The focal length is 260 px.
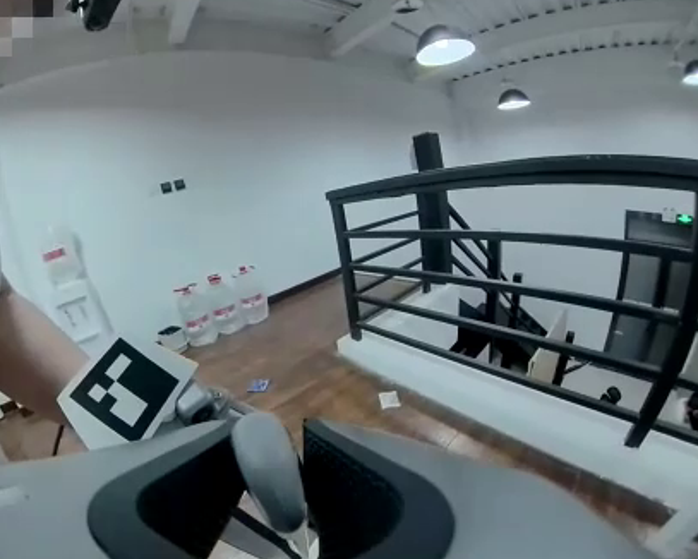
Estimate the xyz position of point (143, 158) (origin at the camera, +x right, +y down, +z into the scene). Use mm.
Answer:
(-1615, -1052, 1596)

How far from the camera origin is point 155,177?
1.694 m

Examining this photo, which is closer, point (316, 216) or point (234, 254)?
point (234, 254)

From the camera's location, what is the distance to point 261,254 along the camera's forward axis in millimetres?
2498

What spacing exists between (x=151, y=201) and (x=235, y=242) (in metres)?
0.853

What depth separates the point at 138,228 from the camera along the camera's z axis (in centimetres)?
164.0

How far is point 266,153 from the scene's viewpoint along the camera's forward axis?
7.895 feet

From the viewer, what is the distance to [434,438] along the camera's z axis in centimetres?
100.3

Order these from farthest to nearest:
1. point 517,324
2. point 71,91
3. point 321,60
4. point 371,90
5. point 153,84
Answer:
point 517,324 > point 371,90 > point 321,60 > point 153,84 > point 71,91

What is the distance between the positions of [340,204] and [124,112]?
1987 millimetres

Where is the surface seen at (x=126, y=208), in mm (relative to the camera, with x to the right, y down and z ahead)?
(-1733, -618, 1550)

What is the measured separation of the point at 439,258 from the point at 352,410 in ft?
4.769

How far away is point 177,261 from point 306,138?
6.339 ft

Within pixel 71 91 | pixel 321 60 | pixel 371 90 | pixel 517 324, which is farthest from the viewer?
pixel 517 324

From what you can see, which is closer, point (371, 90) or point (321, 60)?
point (321, 60)

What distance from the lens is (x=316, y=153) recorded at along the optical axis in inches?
111.70

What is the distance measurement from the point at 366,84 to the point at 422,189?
327.5cm

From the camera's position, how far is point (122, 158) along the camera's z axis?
1.474 meters

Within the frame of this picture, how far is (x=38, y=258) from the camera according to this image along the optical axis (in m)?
1.030

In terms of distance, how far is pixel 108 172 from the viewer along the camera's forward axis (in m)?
1.409

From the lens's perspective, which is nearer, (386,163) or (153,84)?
(153,84)

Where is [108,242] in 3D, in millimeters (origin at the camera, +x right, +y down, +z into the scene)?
(-1847, -331, 1474)

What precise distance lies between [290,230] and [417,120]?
3.248 meters
